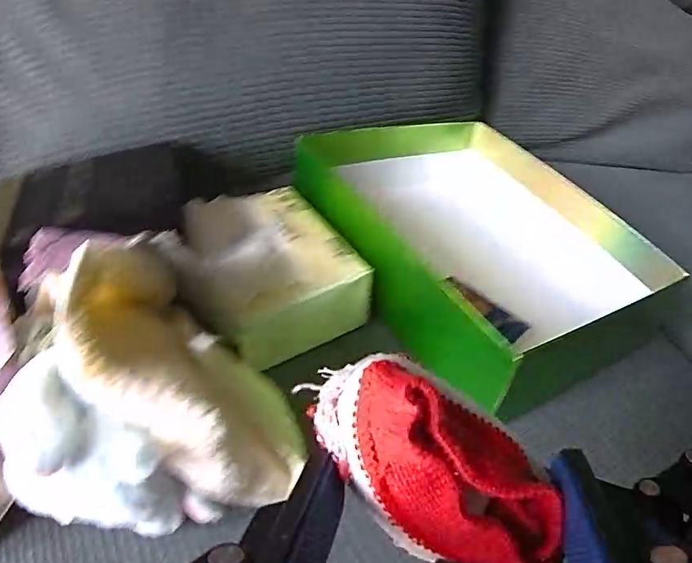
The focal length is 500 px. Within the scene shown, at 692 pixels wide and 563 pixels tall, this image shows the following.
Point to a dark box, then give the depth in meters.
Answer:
(118, 186), 0.286 meters

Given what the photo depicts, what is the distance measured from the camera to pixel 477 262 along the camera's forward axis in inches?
15.02

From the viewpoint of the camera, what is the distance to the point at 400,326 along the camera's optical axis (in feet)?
1.015

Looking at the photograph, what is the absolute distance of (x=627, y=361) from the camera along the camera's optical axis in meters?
0.337

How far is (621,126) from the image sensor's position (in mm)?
654

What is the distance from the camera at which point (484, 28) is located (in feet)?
1.713

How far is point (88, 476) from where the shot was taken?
161mm

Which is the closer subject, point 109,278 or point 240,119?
point 109,278

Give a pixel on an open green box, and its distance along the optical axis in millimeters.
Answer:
(491, 259), 385 millimeters

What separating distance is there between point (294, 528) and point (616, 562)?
0.185ft

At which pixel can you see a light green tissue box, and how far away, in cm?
(288, 294), 28.3 cm

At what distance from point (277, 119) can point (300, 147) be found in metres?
0.042

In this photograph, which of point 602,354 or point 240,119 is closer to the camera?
point 602,354

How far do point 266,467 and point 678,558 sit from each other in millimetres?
191

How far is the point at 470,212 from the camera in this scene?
42.8 centimetres

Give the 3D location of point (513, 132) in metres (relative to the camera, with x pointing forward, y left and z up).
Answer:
(0.603, -0.209, 0.199)

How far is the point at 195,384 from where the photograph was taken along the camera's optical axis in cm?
19.4

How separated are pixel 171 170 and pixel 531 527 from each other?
29.7cm

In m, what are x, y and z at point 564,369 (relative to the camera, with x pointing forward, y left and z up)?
(0.276, -0.130, -0.052)

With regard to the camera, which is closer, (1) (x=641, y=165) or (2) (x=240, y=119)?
(2) (x=240, y=119)
